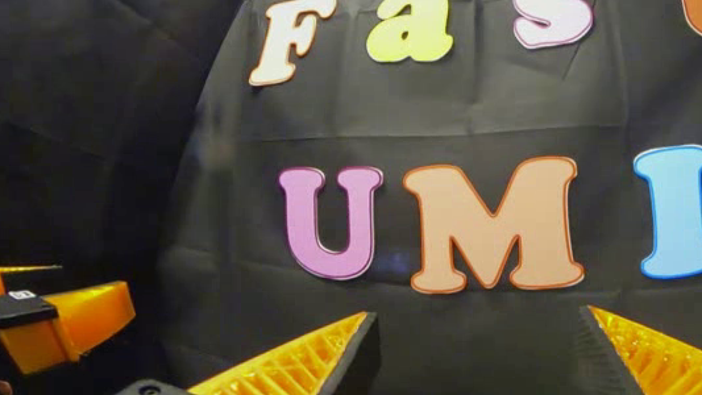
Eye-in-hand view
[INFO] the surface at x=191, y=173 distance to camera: 49.8 inches
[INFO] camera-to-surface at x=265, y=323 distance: 42.0 inches
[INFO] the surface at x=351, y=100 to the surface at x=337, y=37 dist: 9.2 inches
